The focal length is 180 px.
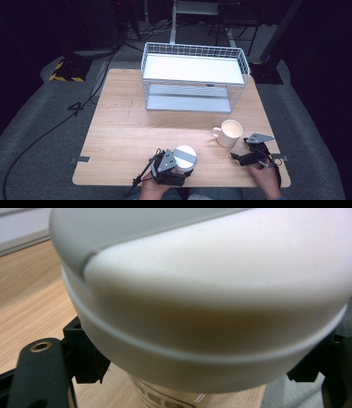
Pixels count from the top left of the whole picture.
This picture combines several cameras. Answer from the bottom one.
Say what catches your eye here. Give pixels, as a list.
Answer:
- fat white lid (208, 292)

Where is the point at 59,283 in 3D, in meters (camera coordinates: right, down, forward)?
(-0.130, -0.027, 0.200)

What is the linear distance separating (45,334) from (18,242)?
16.0 cm

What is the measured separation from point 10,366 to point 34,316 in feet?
0.160

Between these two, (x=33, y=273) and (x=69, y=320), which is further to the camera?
(x=33, y=273)

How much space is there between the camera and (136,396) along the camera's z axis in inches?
4.99

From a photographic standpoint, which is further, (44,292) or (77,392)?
(44,292)

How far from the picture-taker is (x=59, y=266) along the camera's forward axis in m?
0.221

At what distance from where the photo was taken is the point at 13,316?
0.541 ft

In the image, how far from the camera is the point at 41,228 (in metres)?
0.251

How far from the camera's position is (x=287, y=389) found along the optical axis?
221mm

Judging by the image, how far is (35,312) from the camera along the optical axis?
0.557 feet

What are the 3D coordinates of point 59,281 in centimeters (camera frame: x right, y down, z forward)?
(-13.1, -2.9, 20.2)

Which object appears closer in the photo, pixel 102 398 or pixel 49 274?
pixel 102 398

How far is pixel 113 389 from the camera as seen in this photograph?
12.9 cm

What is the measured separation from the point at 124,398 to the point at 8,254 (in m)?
0.245

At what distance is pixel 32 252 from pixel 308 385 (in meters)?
0.396

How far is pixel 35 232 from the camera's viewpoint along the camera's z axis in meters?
0.242
